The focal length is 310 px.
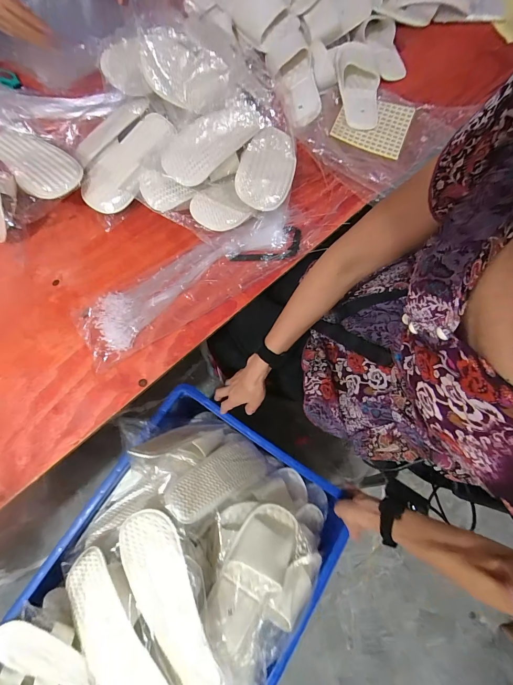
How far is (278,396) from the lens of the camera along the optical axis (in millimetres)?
930

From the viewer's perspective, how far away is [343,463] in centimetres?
107.0

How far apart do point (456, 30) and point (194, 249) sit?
941mm

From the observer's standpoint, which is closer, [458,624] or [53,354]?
[53,354]

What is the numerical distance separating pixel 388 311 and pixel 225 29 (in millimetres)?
780

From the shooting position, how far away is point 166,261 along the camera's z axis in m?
0.643

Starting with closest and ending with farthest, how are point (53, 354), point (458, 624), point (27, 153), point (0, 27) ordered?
point (53, 354) → point (27, 153) → point (0, 27) → point (458, 624)

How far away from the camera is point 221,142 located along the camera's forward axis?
621 mm

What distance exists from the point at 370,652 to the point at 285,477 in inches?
27.76

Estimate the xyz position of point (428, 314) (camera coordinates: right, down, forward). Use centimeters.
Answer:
(15.4, -2.5, 27.9)

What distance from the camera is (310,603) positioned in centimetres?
57.2

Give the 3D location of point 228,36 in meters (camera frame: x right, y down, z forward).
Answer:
(-0.066, -0.717, 0.729)

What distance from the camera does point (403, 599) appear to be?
97.2 centimetres

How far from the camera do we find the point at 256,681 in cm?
52.7

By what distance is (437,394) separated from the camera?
266mm

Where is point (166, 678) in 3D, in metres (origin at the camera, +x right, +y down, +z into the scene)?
(-0.133, 0.492, 0.455)

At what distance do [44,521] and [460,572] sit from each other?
3.710 ft

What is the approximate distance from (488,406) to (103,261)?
26.98 inches

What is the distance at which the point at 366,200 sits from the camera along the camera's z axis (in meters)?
0.700

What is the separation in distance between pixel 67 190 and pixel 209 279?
32.7 centimetres

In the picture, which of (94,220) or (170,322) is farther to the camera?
(94,220)

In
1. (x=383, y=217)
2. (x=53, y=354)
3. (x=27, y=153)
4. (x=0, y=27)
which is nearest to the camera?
(x=383, y=217)
